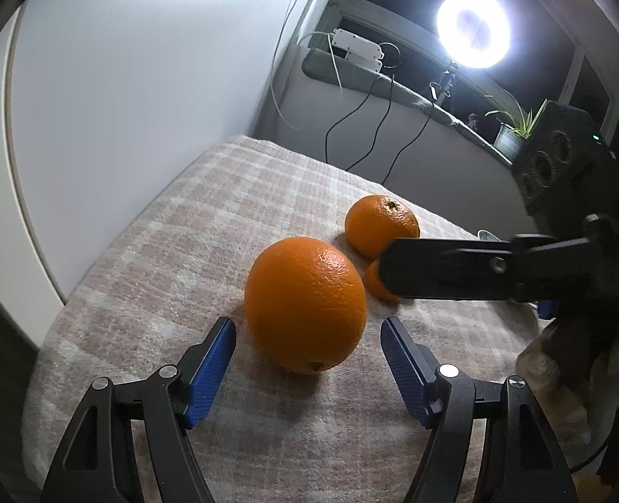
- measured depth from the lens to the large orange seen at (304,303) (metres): 0.100
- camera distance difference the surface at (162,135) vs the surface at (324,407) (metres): 0.066
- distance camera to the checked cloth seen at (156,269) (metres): 0.141
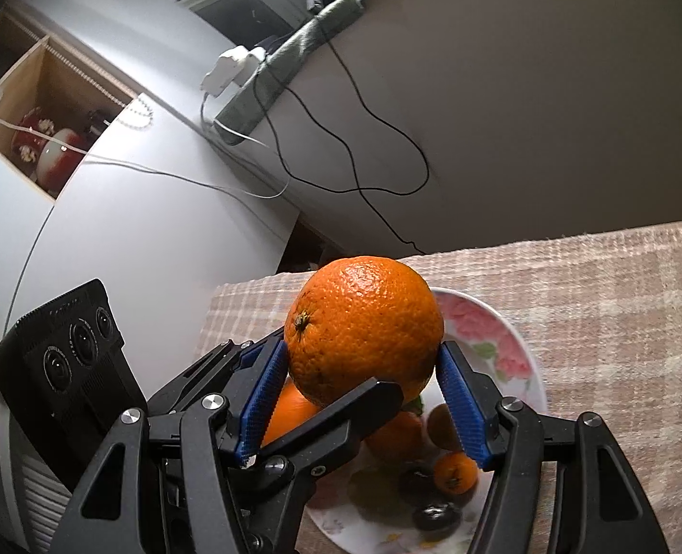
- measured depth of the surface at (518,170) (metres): 0.408
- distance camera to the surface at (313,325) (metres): 0.106
